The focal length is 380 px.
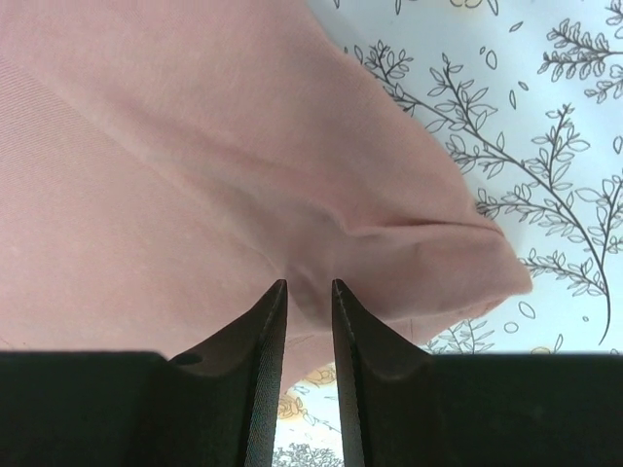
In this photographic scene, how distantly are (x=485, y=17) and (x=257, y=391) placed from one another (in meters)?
0.11

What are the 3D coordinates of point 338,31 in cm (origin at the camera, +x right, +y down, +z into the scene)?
(0.8, -6.1, 11.2)

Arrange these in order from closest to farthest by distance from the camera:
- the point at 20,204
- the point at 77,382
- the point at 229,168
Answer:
the point at 77,382
the point at 229,168
the point at 20,204

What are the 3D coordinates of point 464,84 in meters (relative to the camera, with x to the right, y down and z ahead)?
(0.046, -0.047, 0.115)

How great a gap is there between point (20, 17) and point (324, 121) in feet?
0.32

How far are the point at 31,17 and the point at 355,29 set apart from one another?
0.10 meters

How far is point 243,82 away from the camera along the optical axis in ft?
0.39

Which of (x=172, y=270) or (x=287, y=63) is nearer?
(x=287, y=63)

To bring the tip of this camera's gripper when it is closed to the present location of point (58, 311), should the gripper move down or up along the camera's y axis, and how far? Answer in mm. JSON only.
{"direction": "down", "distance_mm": 19}

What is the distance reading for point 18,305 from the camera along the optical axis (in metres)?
0.20

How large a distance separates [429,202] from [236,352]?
0.09m

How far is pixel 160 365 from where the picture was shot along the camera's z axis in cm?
3.8

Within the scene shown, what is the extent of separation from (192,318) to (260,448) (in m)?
0.11

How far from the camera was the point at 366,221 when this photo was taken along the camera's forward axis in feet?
0.46

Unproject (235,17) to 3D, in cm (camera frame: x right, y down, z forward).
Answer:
(-2.2, -6.3, 10.8)

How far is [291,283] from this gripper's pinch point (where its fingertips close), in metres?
0.01

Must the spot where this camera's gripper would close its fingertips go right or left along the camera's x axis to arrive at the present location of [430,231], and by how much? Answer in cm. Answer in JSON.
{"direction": "right", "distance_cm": 4.4}

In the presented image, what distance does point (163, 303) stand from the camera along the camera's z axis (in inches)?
7.12

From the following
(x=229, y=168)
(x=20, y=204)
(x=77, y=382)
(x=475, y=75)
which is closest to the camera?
(x=77, y=382)

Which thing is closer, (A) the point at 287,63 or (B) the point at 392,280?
(A) the point at 287,63

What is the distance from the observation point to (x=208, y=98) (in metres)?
0.12

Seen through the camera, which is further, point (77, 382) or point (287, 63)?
point (287, 63)

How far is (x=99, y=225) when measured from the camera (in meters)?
0.16

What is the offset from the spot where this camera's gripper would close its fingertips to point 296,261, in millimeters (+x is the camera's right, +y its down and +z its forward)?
(-5, -10, 6)

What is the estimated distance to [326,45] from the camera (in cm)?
11.1

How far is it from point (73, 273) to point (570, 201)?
0.689ft

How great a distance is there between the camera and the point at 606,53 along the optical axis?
0.350ft
